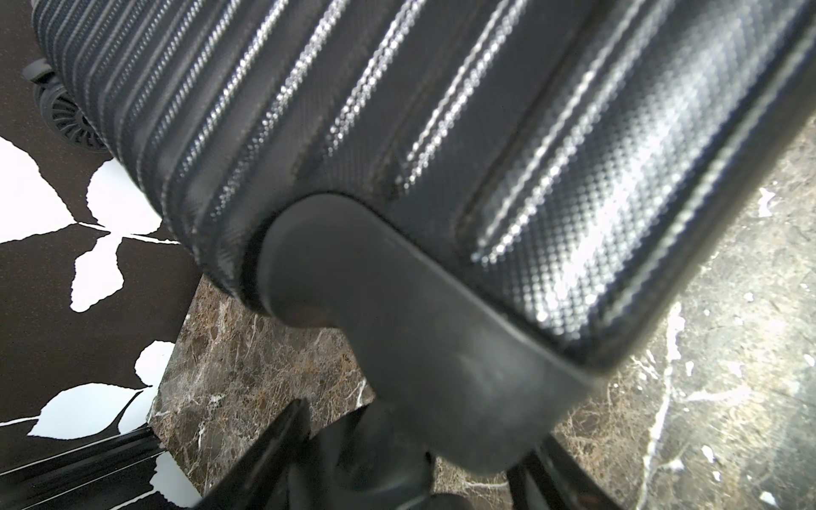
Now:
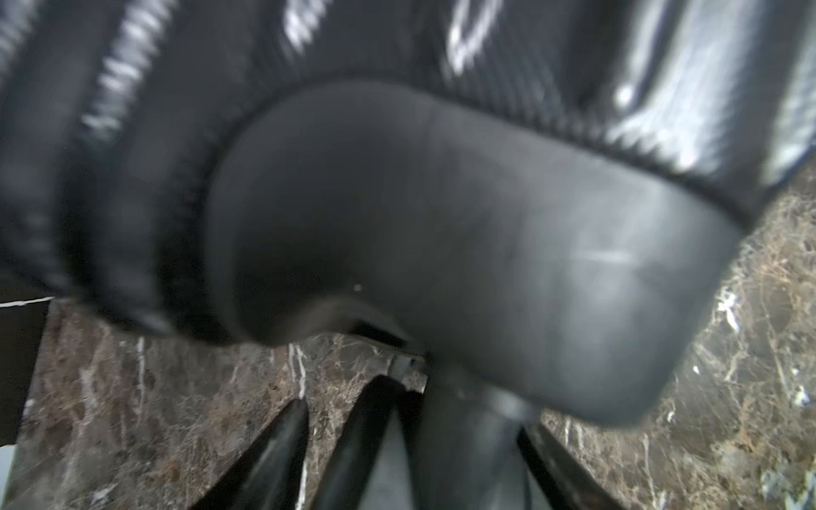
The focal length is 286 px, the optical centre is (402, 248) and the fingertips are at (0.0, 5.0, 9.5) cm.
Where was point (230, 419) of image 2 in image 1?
[308, 373]
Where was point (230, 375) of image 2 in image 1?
[315, 338]
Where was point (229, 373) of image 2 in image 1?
[315, 336]
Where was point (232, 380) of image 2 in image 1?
[316, 342]
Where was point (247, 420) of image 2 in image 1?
[321, 379]
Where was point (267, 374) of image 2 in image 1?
[343, 346]
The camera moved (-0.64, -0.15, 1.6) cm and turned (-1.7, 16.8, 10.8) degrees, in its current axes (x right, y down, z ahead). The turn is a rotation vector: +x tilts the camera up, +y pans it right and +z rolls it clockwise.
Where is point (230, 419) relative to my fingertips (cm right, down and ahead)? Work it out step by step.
Same point in image 1: (308, 373)
Lens distortion: small, but non-square pixels can throw off triangulation
Estimated depth ≈ 27.1 cm
Right of the camera ≈ -16.3 cm
Down from the camera ≈ 15.2 cm
Offset = (right, down, depth) - fingertips = (-16.3, 15.2, 27.1) - (0.0, 5.0, 9.5) = (-16.3, 10.2, 17.6) cm
Between the fingers? no
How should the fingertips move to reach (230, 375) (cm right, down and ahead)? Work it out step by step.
Same point in image 1: (315, 338)
Lens distortion: small, but non-square pixels can throw off triangulation
Estimated depth ≈ 27.4 cm
Right of the camera ≈ -16.5 cm
Down from the camera ≈ 11.5 cm
Offset = (right, down, depth) - fingertips = (-16.5, 11.5, 27.4) - (0.0, 5.0, 9.5) = (-16.5, 6.5, 17.9) cm
Between the fingers? no
